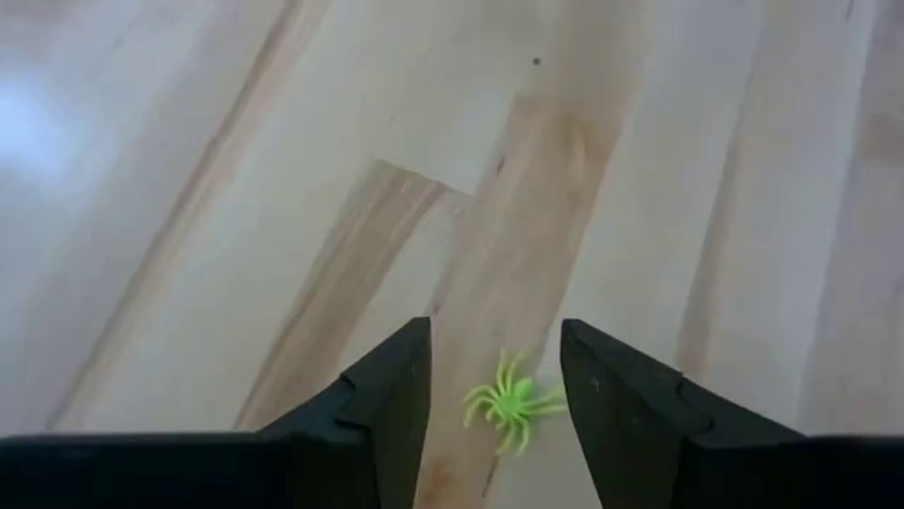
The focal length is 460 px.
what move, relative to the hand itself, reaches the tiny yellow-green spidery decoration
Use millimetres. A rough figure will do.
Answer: right 7 mm, down 42 mm, forward 33 mm
